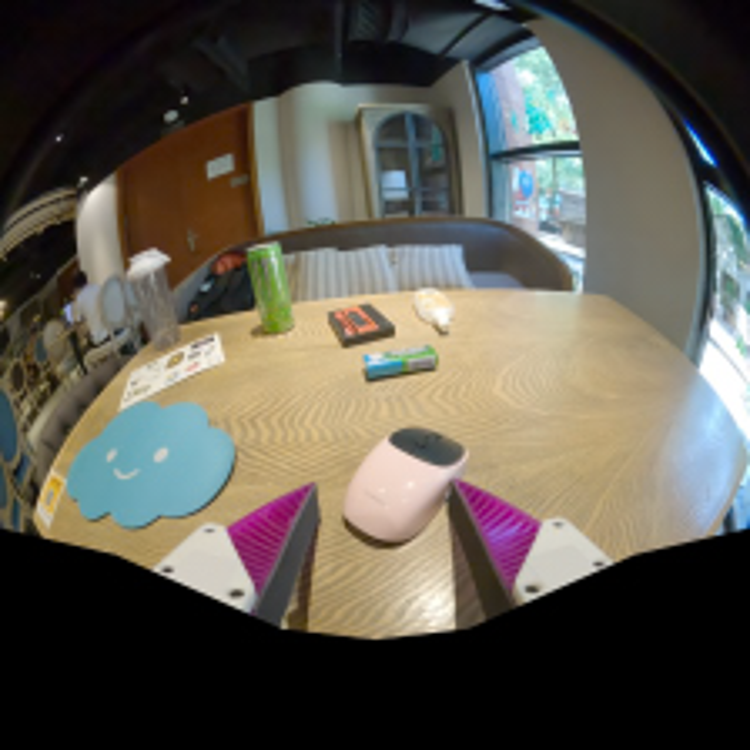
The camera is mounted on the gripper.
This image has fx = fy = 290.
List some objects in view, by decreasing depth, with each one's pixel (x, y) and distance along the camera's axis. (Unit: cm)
1. glass door cabinet: [410, 152], 197.9 cm
2. striped cushion: [289, 262], 135.0 cm
3. brown leather sofa: [493, 249], 133.1 cm
4. black bag: [222, 292], 122.6 cm
5. striped cushion: [416, 266], 121.2 cm
6. striped cushion: [366, 269], 119.9 cm
7. striped cushion: [319, 276], 118.1 cm
8. white sticker sheet: [205, 353], 45.0 cm
9. green can: [266, 262], 40.8 cm
10. clear plastic cup: [145, 272], 40.6 cm
11. green blue battery: [413, 359], 33.0 cm
12. pink computer mouse: [400, 487], 16.8 cm

